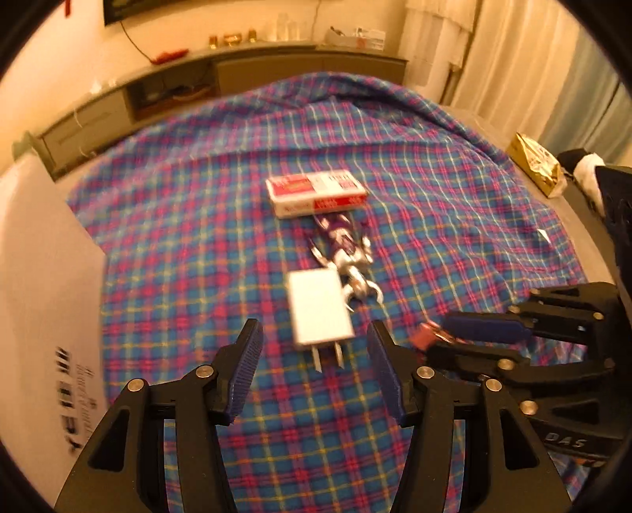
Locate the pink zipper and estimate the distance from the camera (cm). I'd need a view that shows the pink zipper, and this one doesn't.
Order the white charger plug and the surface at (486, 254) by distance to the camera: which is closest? The white charger plug is nearer the lens.
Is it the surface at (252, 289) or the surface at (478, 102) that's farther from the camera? The surface at (478, 102) is more distant.
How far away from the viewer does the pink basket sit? There isn't a pink basket in this view.
